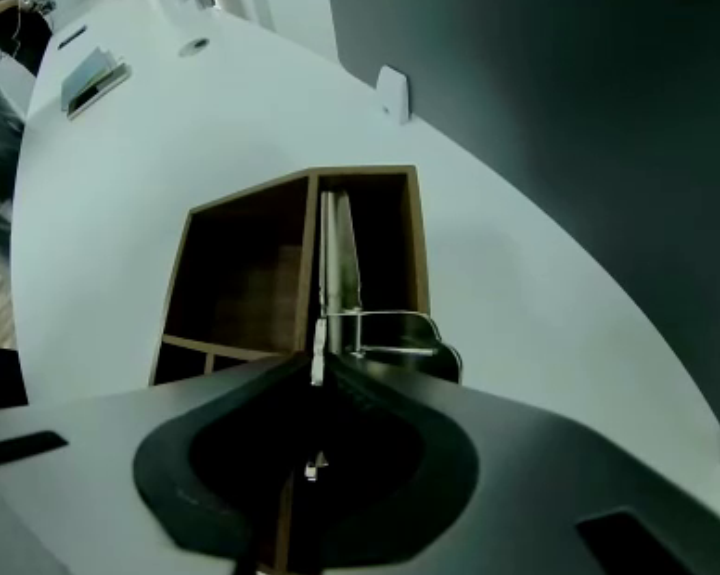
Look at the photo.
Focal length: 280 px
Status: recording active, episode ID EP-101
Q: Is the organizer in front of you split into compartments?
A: Yes, it has dividers that split it into several compartments.
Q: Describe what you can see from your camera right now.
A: I'm looking down at a pale table with a brown, divided organizer on it, and my dark gripper fingers are in front of it. Some thin items and a shiny wire-like object are in or near one of the organizer's compartments. Further back there is a small white object by a dark grey surface, and a few flat items lie near the far left of the table.
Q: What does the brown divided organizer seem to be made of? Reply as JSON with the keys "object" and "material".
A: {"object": "brown divided organizer", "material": "wood"}
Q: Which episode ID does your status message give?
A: The episode ID is EP-101.
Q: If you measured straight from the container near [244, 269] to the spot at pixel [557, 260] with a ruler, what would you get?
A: 286 mm
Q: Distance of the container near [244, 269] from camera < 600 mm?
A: Yes
